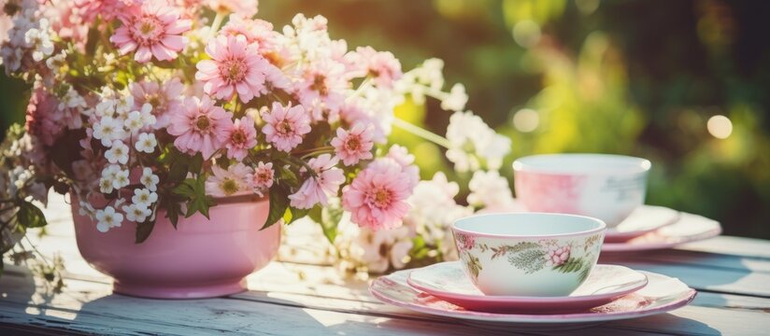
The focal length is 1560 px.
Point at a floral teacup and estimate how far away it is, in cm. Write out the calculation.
Position in the image: (529, 252)
Edge pixels: (460, 252), (600, 250)
Size in pixels = √((600 − 460)² + (252 − 250)²) = 140 px
Real size ≈ 8.7 cm
Distance from the camera = focal length × real size / size in pixels = 1560 × 8.7 / 140 = 96.9 cm
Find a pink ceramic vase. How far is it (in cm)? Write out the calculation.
Position in the image: (184, 252)
Edge pixels: (83, 258), (279, 243)
Size in pixels = √((279 − 83)² + (258 − 243)²) = 197 px
Real size ≈ 13.5 cm
Distance from the camera = focal length × real size / size in pixels = 1560 × 13.5 / 197 = 106.9 cm
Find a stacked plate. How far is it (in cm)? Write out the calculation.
Position in the image: (534, 312)
Edge pixels: (369, 289), (691, 298)
Size in pixels = √((691 − 369)² + (298 − 289)²) = 322 px
Real size ≈ 20.3 cm
Distance from the camera = focal length × real size / size in pixels = 1560 × 20.3 / 322 = 98.3 cm
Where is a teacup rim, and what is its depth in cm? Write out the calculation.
Position in the image: (532, 236)
Edge pixels: (451, 227), (606, 227)
Size in pixels = 606 − 451 = 155 px
Real size ≈ 9.8 cm
Distance from the camera = focal length × real size / size in pixels = 1560 × 9.8 / 155 = 98.6 cm
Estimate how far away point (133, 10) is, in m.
1.039
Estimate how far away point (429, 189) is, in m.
1.209
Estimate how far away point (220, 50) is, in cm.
100.3
